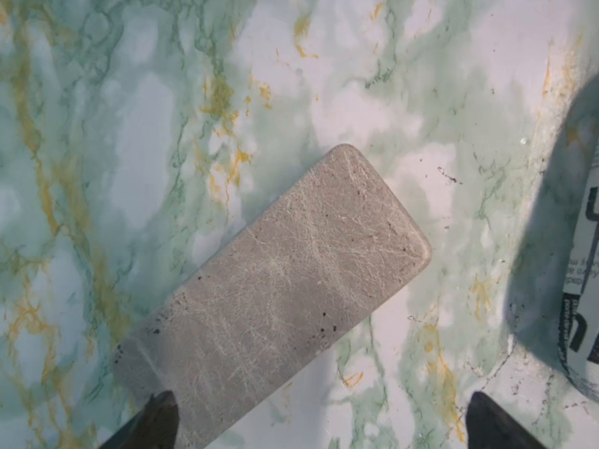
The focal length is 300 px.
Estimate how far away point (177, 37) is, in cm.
17.9
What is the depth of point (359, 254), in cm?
14.0
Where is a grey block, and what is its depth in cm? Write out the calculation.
Position in the image: (333, 249)
Endpoints: (222, 249), (312, 358)
Apparent size = √((312 - 222)² + (358 - 249)²) = 141 px
Real size ≈ 6.5 cm
Distance from the camera = focal length · real size / apparent size = 300 · 6.5 / 141 = 13.8 cm
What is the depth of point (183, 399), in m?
0.149
